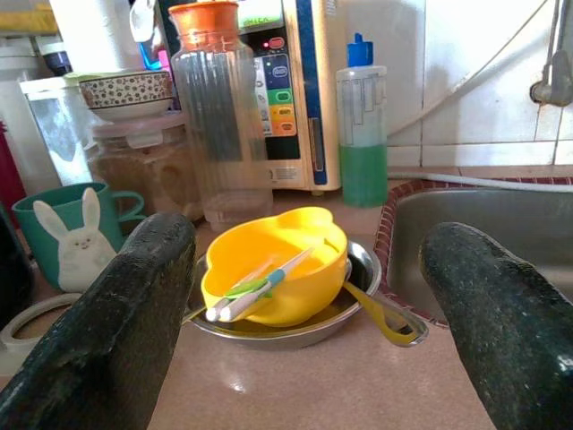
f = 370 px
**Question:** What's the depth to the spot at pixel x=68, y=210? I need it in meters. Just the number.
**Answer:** 0.315

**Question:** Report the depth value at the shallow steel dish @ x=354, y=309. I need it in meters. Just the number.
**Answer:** 0.237

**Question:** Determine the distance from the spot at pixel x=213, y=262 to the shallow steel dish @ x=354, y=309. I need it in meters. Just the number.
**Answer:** 0.108

